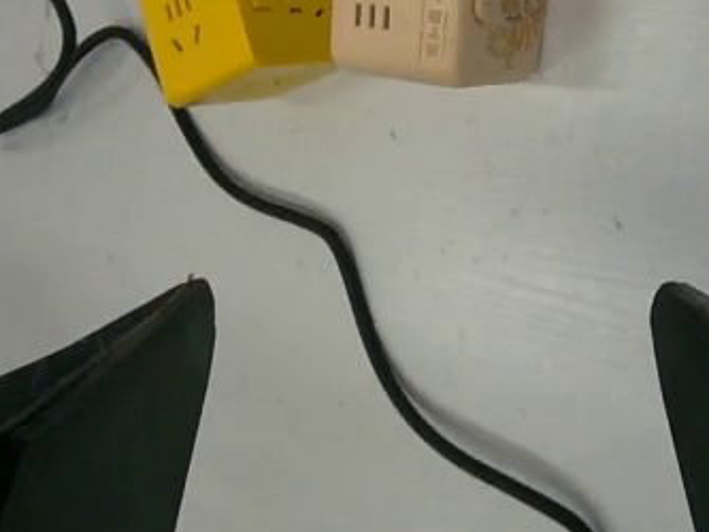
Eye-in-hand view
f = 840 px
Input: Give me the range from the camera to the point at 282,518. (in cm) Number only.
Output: 46.7
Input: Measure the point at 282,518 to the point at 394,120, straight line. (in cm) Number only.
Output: 23.2
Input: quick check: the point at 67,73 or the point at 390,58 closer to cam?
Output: point at 390,58
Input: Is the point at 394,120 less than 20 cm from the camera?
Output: no
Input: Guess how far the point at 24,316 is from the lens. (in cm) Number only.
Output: 60.5
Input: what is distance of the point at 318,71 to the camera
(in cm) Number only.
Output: 36.1
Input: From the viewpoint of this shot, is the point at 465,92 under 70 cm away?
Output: yes
